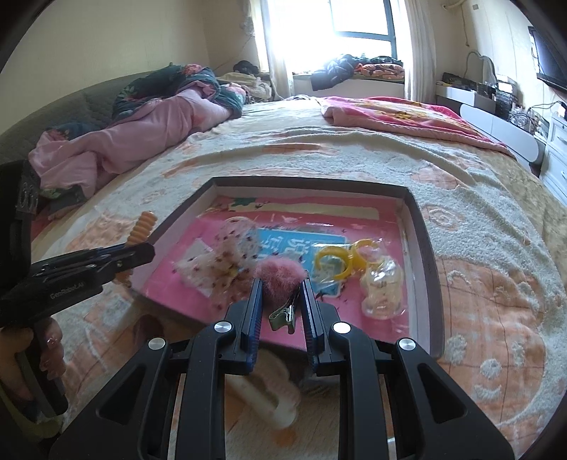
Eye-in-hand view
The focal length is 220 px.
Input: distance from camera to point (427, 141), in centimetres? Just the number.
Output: 50.5
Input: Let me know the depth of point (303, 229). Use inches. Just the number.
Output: 10.4
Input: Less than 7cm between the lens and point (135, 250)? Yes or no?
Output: no
